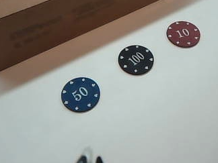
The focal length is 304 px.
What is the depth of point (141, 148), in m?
0.271
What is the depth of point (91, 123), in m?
0.285
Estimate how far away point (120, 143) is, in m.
0.274
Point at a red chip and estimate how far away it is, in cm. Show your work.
Pixel: (182, 33)
Endpoints: (166, 34), (200, 34)
Size in pixels = 200 - 166 = 34 px
Physical size: about 3.9 cm
Depth = focal length * physical size / size in pixels = 304 * 3.9 / 34 = 34.9 cm
